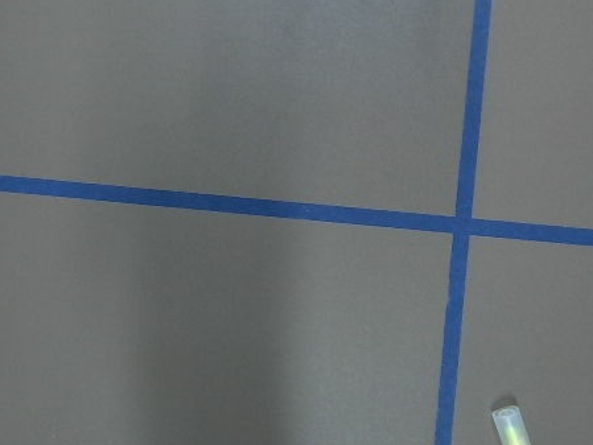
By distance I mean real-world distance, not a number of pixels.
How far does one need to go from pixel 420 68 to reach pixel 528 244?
0.405 feet

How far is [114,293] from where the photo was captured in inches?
14.54

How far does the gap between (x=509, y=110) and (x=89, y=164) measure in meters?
0.25

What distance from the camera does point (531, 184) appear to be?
0.36 meters

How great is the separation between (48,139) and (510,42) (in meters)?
0.28

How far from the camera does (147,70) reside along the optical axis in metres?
0.36

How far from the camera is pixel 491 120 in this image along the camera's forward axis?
36.0cm

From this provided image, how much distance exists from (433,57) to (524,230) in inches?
4.57

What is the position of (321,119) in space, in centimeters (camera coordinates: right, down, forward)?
(1.5, -6.2, 36.1)

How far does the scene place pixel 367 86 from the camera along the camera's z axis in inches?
14.17

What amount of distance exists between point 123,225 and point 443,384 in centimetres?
21.3

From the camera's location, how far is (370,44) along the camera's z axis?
0.36 meters

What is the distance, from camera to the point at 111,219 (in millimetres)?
367

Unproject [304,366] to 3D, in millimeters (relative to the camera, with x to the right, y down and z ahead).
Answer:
(5, 86, 370)

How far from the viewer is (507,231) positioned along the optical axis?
36.3 centimetres

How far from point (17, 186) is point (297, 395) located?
210mm

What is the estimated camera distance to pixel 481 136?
1.183 ft

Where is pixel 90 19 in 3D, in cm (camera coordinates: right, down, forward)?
(-12.4, -12.3, 36.0)
